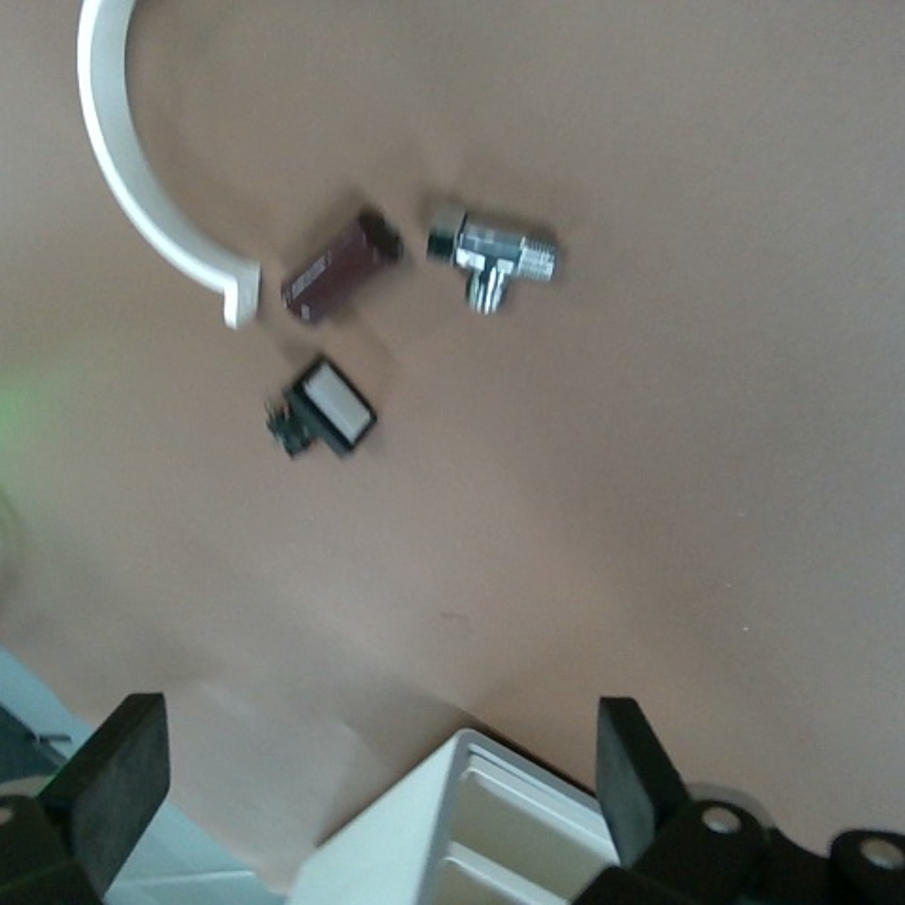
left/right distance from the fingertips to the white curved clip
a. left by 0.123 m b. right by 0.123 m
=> a
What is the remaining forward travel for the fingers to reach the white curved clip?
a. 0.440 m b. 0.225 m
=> b
